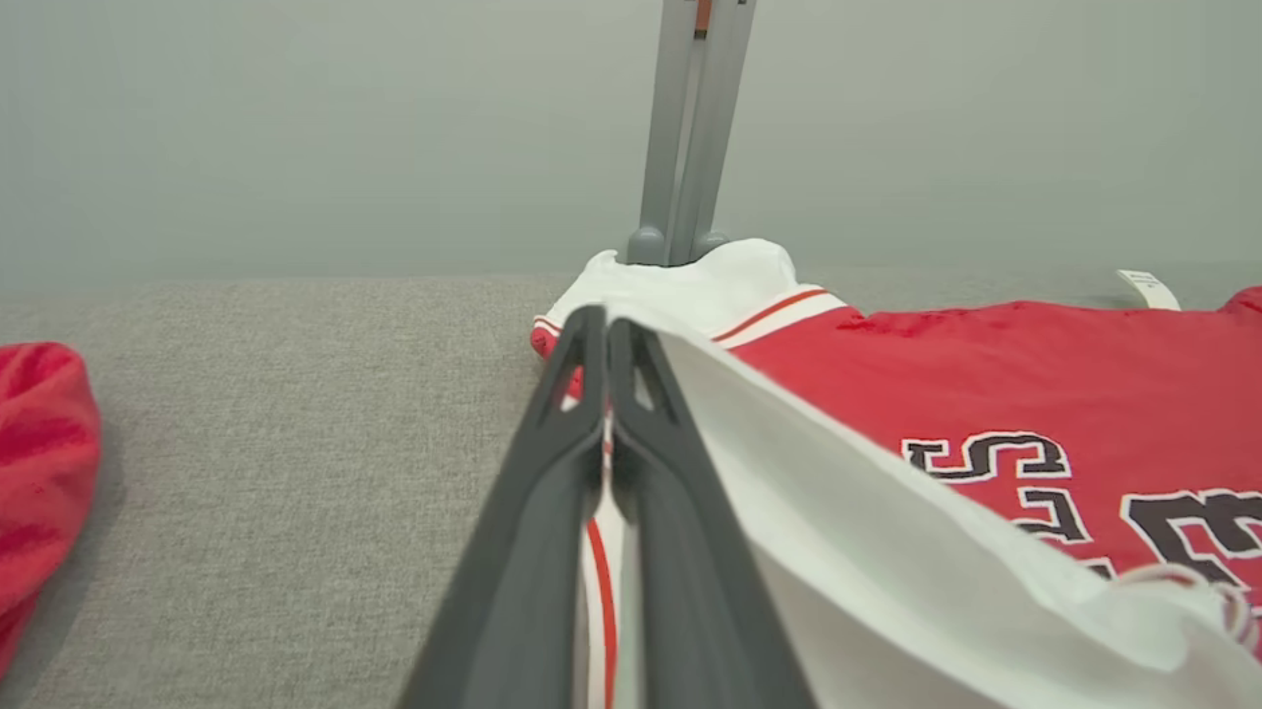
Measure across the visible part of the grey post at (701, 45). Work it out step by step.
Real size ≈ 8.0 cm
Edge pixels: (659, 40), (746, 52)
Size in pixels = sqrt((746 - 659)^2 + (52 - 40)^2) = 88 px
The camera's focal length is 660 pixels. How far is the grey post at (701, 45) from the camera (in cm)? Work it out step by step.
Distance from the camera = focal length * real size / size in pixels = 660 * 8.0 / 88 = 60.0 cm
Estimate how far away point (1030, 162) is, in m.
0.703
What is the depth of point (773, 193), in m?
0.683
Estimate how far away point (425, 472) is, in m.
0.233
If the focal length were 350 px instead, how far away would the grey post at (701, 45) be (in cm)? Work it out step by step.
Distance from the camera = focal length * real size / size in pixels = 350 * 8.0 / 88 = 31.8 cm
